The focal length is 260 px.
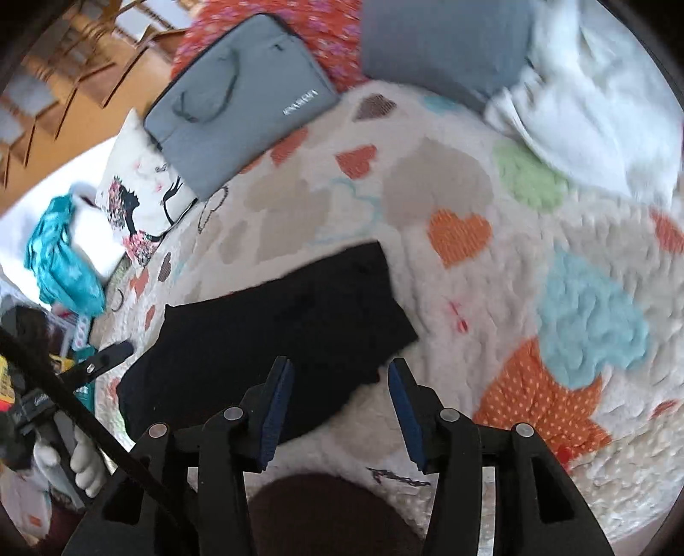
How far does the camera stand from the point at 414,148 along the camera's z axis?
25.2cm

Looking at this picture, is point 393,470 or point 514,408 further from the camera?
point 393,470

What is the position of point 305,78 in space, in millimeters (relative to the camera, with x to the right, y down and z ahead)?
(-57, -382, 349)

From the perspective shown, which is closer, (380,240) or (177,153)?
(380,240)

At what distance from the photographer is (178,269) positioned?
1.563ft

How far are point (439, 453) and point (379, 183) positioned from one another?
257 mm

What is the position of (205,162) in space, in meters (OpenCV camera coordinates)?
(-0.283, -0.280, 0.460)

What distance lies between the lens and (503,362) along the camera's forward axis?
13.3 centimetres

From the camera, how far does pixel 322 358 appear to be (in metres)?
0.20

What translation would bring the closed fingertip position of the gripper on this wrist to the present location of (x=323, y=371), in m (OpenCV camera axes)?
(-0.012, 0.023, 0.069)

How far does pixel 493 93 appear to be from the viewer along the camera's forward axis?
17.8cm

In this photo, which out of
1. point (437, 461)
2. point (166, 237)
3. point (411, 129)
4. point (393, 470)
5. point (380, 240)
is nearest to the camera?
point (437, 461)

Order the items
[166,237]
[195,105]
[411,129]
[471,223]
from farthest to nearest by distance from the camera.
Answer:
[166,237] → [195,105] → [411,129] → [471,223]

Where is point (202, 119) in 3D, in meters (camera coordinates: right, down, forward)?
(-0.277, -0.357, 0.398)

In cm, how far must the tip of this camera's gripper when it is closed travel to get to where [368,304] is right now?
8.0

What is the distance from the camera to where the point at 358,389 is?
0.19 metres

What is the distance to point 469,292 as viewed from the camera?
0.17 m

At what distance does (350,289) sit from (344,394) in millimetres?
83

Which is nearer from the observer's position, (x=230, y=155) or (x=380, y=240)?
(x=380, y=240)

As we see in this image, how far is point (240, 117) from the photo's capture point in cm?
40.2

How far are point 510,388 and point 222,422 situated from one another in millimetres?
149

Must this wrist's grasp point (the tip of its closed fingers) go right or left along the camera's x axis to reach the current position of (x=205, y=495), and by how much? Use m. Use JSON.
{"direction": "left", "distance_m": 0.032}

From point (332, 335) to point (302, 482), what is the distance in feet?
0.44

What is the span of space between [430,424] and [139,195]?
736mm

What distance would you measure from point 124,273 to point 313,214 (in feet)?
2.85

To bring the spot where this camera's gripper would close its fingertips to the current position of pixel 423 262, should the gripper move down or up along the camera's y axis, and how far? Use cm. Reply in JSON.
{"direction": "up", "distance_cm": 6.1}

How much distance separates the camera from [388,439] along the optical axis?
162mm
